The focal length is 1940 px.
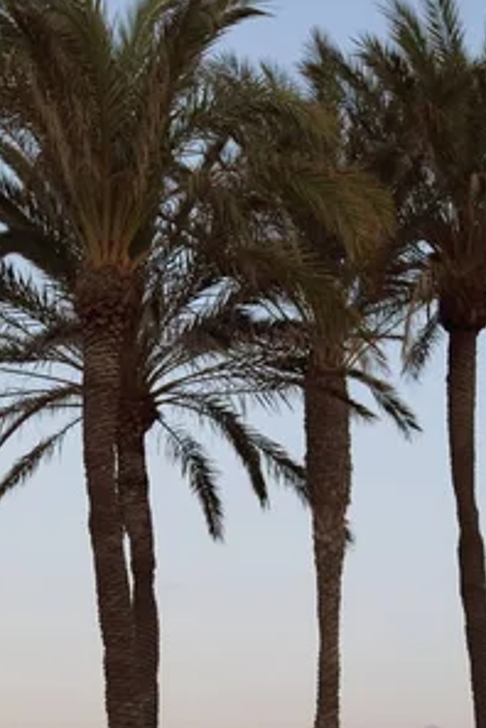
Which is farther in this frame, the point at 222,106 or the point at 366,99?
the point at 366,99

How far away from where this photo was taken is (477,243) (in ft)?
76.7

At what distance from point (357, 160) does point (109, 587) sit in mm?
7405

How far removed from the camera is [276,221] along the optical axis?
21.6 metres

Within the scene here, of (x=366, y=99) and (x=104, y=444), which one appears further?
(x=366, y=99)

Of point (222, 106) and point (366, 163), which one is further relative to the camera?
point (366, 163)

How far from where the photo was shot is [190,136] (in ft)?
64.8

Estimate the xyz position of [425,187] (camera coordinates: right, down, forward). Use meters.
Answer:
(2.23, -2.15, 23.84)

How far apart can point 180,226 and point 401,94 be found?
176 inches

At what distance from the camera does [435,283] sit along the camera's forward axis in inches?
922

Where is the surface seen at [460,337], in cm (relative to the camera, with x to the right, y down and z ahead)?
(268, -33, 2401)

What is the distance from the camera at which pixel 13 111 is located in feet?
63.7

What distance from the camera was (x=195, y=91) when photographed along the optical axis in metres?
19.8

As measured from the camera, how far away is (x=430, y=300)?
76.0 feet

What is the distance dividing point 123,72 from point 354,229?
9.07 ft

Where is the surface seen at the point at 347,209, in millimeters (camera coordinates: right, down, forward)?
(1045, -1544, 19563)

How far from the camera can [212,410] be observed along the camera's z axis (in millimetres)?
24854

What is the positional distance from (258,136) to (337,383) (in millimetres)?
4049

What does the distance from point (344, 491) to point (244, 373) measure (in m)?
1.85

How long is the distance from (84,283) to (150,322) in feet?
9.44

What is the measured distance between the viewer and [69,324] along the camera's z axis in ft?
73.1
